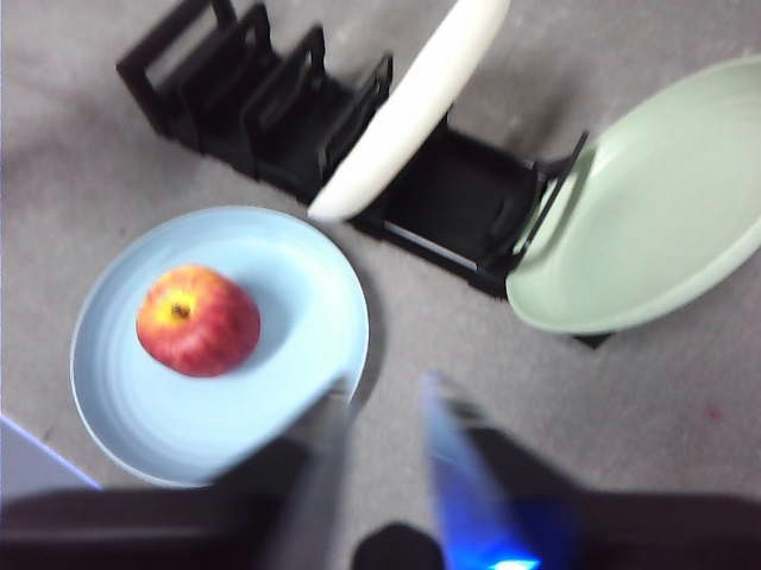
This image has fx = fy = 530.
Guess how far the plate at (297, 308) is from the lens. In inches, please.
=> Roughly 15.5 in.
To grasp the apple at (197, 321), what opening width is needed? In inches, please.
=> 2.9 in
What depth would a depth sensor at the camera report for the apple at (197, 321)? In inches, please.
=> Close to 12.7 in.
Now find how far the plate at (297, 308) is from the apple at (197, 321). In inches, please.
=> Roughly 3.4 in.
